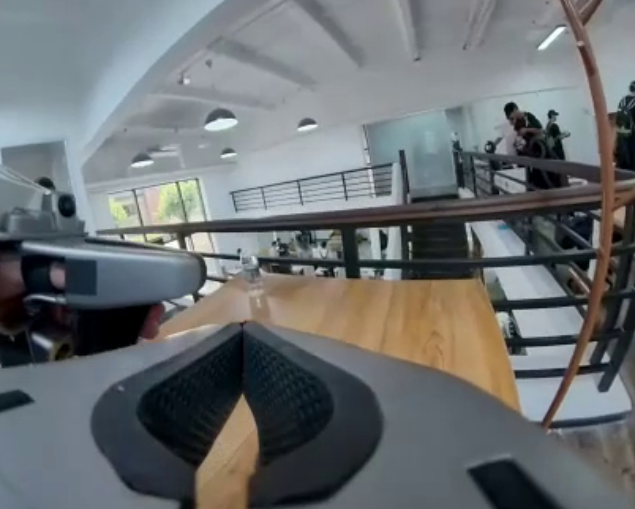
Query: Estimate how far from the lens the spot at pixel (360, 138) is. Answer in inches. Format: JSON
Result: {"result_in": 209.1}
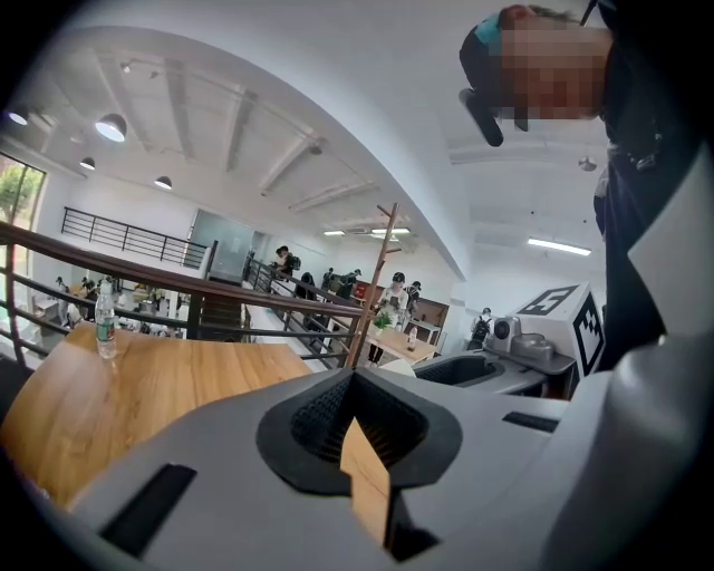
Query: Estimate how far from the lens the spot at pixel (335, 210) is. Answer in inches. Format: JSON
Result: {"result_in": 183.6}
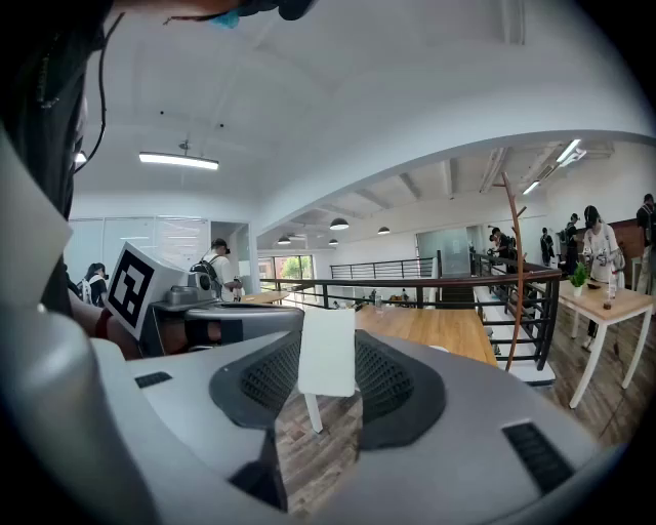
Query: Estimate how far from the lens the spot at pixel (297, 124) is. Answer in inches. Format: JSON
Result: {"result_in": 77.7}
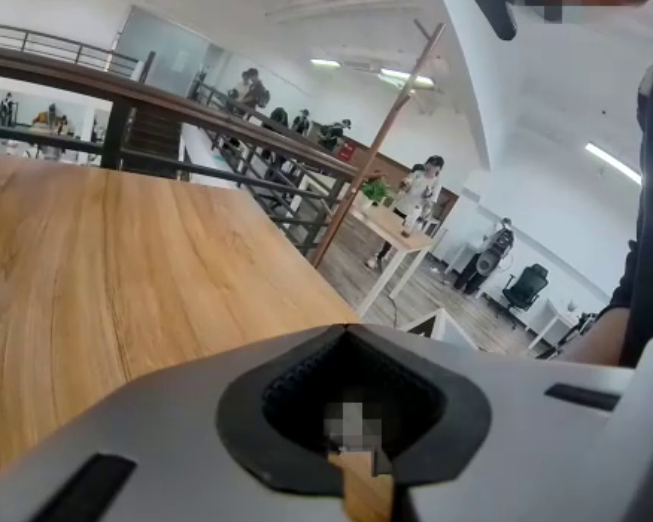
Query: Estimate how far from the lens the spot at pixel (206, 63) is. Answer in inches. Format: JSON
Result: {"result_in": 149.7}
